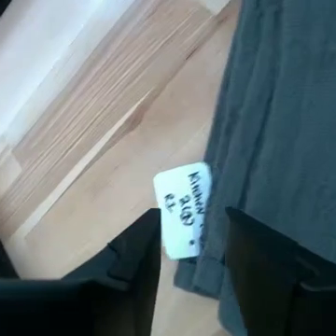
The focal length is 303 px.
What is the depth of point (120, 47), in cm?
21.7
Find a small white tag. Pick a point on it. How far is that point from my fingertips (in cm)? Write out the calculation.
Where the fingertips would meet: pixel (195, 223), depth: about 11.0 cm
Small white tag: pixel (183, 210), depth: about 17.3 cm
Ahead = object depth - fingertip depth = 17.3 - 11.0 = 6.3 cm
Right of the fingertips: about -0.1 cm
Down from the fingertips: about 0.4 cm
Straight-line distance = sqrt(ahead^2 + right^2 + down^2) = sqrt(6.3^2 + (-0.1)^2 + 0.4^2) = 6.3 cm
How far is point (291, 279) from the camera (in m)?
0.060
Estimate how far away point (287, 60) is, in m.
0.162
